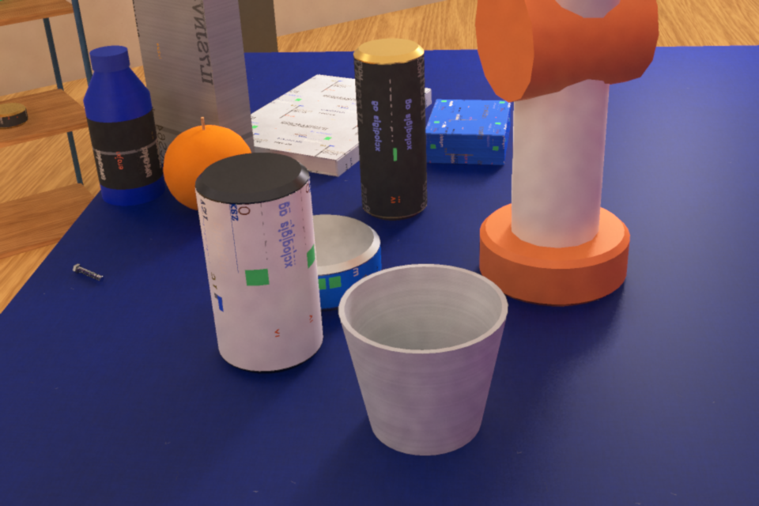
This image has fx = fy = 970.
the point at 195,348/the box at pixel 468,132 closer to camera: The point at 195,348
the can at pixel 261,260/the bolt at pixel 86,272 closer to camera: The can
the point at 694,43/the bottle at pixel 122,130 closer to camera: The bottle at pixel 122,130
the point at 574,345/the point at 137,103 closer to camera: The point at 574,345
the point at 137,65/the point at 611,172 closer to camera: The point at 611,172
the point at 135,247 depth value: 74.8 centimetres
est. distance the box at pixel 468,132 to the point at 611,172: 12.8 centimetres
